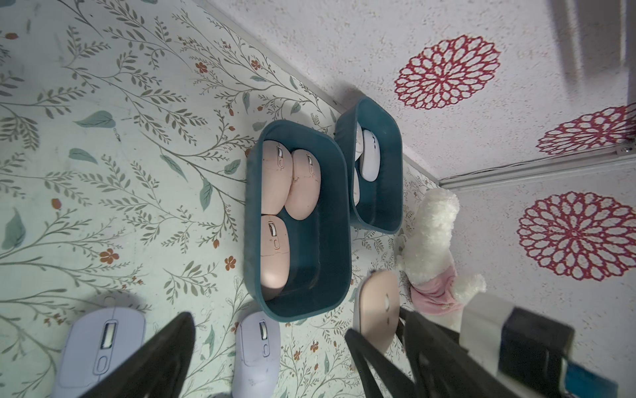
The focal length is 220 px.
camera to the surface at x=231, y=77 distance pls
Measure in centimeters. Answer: 34.1
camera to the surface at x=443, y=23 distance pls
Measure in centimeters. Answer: 34.7
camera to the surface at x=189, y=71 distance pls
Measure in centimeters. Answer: 30.2
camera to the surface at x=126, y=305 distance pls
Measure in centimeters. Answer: 22.7
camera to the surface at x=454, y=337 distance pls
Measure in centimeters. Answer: 20.1
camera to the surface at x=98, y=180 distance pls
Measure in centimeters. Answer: 22.7
